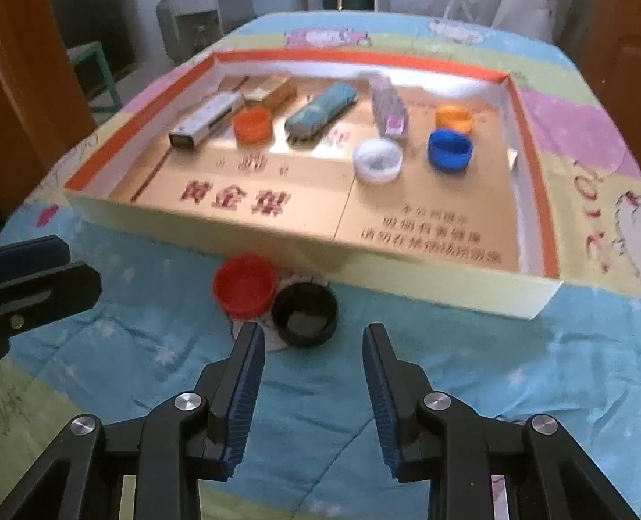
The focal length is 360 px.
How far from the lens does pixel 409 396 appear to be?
3.29 inches

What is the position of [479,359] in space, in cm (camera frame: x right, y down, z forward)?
(7.1, 4.5, 14.6)

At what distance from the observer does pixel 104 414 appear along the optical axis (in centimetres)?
14.0

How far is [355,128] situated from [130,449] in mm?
245

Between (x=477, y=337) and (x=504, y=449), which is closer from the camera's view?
(x=504, y=449)

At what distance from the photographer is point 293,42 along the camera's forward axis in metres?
0.41

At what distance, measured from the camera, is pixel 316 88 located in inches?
12.08

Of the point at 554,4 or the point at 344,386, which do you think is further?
the point at 554,4

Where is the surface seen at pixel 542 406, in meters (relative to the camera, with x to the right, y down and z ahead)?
(0.099, 0.067, 0.128)

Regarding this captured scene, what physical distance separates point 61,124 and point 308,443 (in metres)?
0.36

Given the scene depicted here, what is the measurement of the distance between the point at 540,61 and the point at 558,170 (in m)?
0.28

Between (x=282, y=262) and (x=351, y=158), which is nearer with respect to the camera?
(x=282, y=262)

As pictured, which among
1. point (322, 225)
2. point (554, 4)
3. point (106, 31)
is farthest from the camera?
point (106, 31)

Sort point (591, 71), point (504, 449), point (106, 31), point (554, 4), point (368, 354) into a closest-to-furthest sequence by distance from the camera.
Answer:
point (504, 449), point (368, 354), point (591, 71), point (554, 4), point (106, 31)

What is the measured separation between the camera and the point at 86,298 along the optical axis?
11.5cm

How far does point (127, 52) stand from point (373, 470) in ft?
10.17

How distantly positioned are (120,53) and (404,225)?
2.96 m

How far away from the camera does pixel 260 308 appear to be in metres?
0.17

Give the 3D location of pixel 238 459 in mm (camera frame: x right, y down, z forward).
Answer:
(-19, 47, 73)

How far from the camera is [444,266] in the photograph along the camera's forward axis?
0.14m

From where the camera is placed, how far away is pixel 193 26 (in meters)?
1.65

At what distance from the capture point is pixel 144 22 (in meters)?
2.08

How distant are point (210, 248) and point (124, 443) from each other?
0.13 meters
